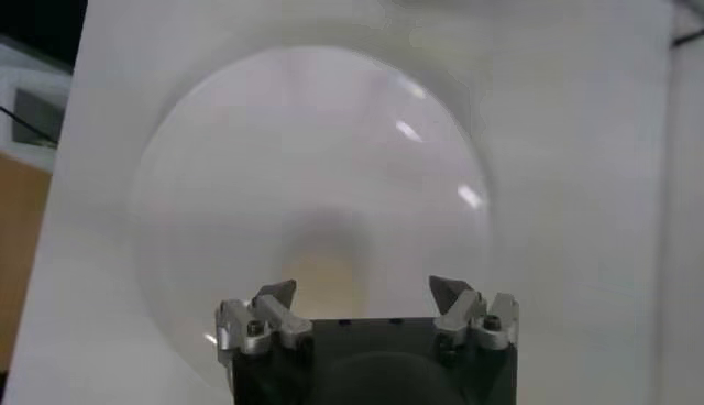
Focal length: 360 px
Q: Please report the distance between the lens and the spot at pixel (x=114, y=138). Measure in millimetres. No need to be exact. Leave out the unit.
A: 328
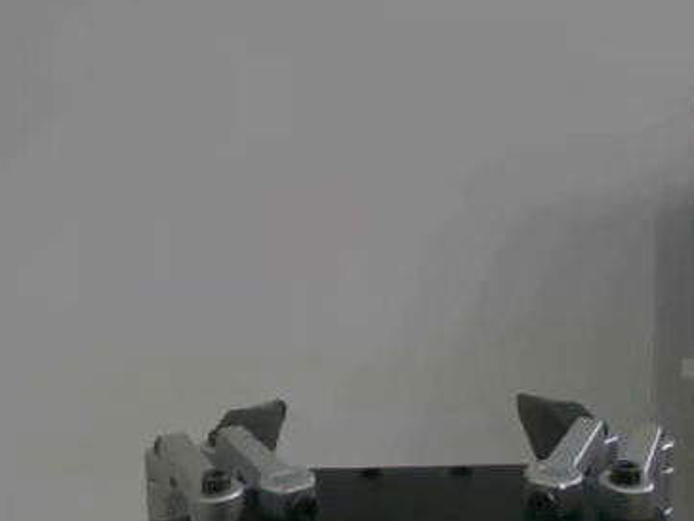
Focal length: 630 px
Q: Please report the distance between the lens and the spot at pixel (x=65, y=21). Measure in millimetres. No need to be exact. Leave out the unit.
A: 559
